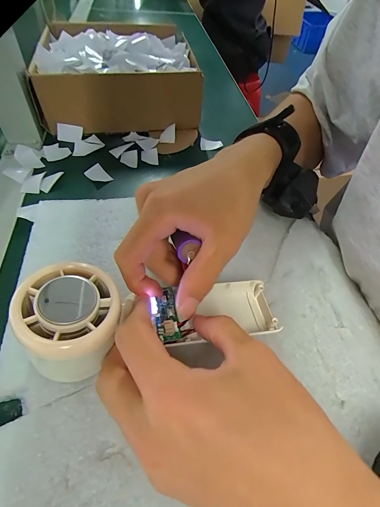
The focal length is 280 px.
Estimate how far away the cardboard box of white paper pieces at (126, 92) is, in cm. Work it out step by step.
Opposite edges: (29, 78), (203, 78)
Physical size ≈ 24.4 cm
Size in pixels = 203 - 29 = 174 px
Distance from the camera = focal length × physical size / size in pixels = 280 × 24.4 / 174 = 39.3 cm
